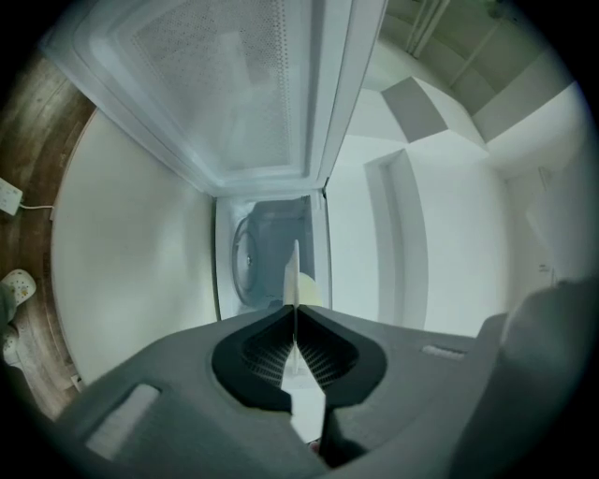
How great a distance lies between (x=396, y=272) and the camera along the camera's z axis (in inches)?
24.01

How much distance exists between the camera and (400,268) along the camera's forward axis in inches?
24.09

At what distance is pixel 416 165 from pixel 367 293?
0.65m

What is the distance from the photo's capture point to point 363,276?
0.61 metres

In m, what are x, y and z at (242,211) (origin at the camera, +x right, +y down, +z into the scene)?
(-0.142, -0.067, 0.353)

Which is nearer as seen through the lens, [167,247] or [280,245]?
[167,247]

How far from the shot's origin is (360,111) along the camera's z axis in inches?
19.48

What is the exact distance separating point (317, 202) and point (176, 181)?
0.854 feet

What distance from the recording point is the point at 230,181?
0.762ft

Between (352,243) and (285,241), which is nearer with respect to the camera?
(285,241)

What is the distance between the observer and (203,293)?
24.5 centimetres

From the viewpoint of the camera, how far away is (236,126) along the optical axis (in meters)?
0.13

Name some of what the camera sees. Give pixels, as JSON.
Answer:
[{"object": "open door", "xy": [235, 104]}, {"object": "food", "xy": [309, 293]}, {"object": "plate", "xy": [297, 272]}]

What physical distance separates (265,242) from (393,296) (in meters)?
0.67

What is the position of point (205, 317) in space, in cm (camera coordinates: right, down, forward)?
(-18.8, 16.5, 23.7)

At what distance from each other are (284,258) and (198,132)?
46.5 cm

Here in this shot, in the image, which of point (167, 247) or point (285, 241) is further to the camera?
point (285, 241)

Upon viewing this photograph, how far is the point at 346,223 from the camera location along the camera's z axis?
0.64 metres
